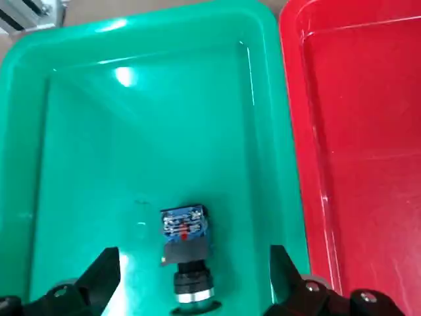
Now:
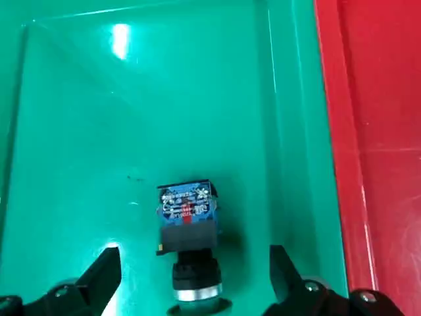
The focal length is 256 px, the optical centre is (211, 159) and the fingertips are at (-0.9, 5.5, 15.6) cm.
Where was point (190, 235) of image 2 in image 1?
[187, 250]
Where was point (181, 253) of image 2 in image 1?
[180, 264]
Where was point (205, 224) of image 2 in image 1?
[199, 240]
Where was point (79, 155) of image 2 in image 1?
[95, 182]
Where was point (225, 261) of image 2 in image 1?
[216, 270]
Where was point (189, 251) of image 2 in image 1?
[187, 263]
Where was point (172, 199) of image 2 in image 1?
[171, 220]
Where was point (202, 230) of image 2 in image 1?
[197, 245]
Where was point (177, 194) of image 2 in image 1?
[176, 216]
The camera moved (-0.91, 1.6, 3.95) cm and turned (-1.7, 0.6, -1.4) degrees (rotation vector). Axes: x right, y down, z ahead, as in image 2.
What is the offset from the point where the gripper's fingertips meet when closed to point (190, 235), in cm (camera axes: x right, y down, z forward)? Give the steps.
In image 1: (187, 250)
Lens distortion: small
With the camera's turn undone = (187, 250) rotated by (1.7, -0.6, 1.4) degrees = (182, 241)
Parallax in x = 182 - 190 = -8 px, too small to triangulate
Estimated depth ≈ 14.8 cm
Right of the camera = (x - centre x) × depth / focal length = (190 - 211) × 14.8 / 256 = -1.2 cm
Down from the camera = (y - centre y) × depth / focal length = (235 - 159) × 14.8 / 256 = 4.4 cm
Offset = (right, down, depth) - fingertips = (-1.2, 4.4, 14.8) - (-0.9, 5.5, 15.6) = (-0.3, -1.1, -0.8) cm
Between the fingers? maybe
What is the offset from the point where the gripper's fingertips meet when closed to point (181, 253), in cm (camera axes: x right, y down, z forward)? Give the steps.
In image 1: (180, 264)
Lens distortion: small
With the camera's turn undone = (180, 264) rotated by (1.7, -0.6, 1.4) degrees = (175, 255)
Parallax in x = 175 - 181 = -6 px, too small to triangulate
Estimated depth ≈ 15.0 cm
Right of the camera = (x - centre x) × depth / focal length = (181 - 211) × 15.0 / 256 = -1.8 cm
Down from the camera = (y - centre y) × depth / focal length = (253 - 159) × 15.0 / 256 = 5.5 cm
Offset = (right, down, depth) - fingertips = (-1.8, 5.5, 15.0) - (-0.9, 5.5, 15.6) = (-0.9, 0.0, -0.6) cm
Between the fingers? yes
